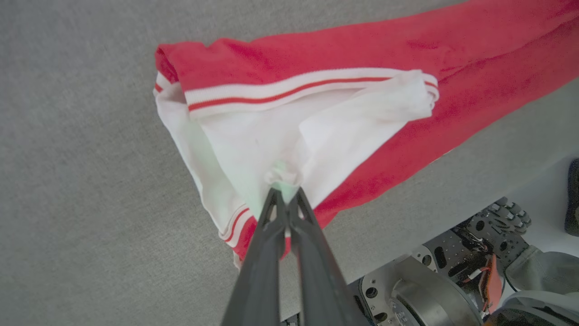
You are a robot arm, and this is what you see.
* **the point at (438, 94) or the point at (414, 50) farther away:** The point at (438, 94).
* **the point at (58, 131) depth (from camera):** 15.8cm.
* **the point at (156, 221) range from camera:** 17.2cm.
